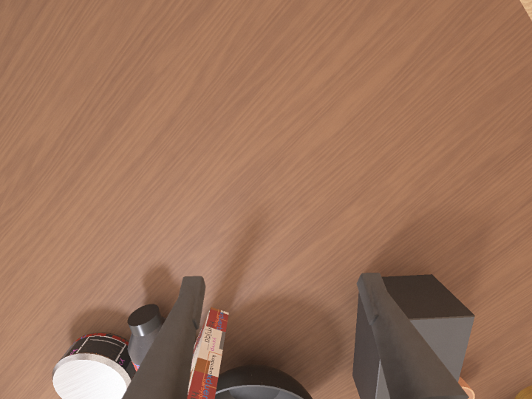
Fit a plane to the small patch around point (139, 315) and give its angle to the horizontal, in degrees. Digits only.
90
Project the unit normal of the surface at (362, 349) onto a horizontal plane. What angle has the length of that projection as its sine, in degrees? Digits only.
90
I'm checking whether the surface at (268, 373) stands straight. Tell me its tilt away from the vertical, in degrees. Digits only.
24
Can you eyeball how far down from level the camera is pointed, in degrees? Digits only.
71
